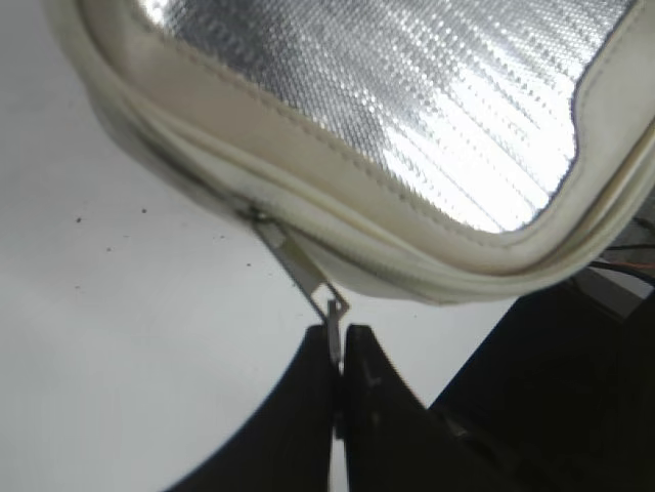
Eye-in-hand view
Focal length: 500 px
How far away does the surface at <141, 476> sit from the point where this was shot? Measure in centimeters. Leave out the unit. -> 25.9
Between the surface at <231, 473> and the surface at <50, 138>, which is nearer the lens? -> surface at <231, 473>
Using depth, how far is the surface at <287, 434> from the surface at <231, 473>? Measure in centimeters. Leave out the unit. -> 1.2
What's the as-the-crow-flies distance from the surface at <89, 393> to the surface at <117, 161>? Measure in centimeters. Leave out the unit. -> 11.3
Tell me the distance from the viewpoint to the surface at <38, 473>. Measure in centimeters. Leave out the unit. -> 24.4
